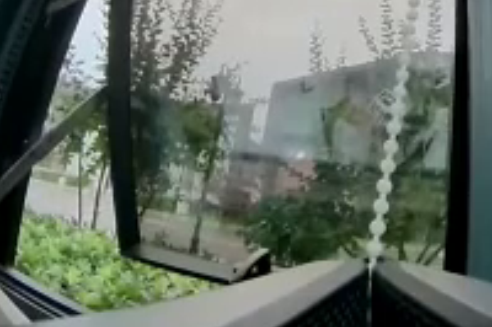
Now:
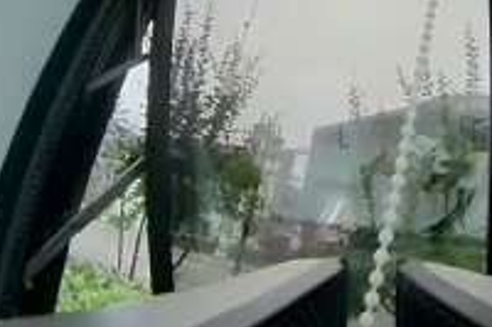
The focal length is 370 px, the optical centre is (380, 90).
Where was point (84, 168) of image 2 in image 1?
[43, 97]
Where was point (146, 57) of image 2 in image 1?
out of view
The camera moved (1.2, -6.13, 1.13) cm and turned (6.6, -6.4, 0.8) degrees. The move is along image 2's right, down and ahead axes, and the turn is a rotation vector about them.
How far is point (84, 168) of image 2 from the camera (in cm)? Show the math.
Same point in image 1: (43, 97)
Lens distortion: too large to triangulate
Depth by eye ≈ 53.9 cm
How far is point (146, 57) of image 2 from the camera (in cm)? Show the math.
Same point in image 1: out of view, so can't triangulate
Depth by eye ≈ 66.5 cm
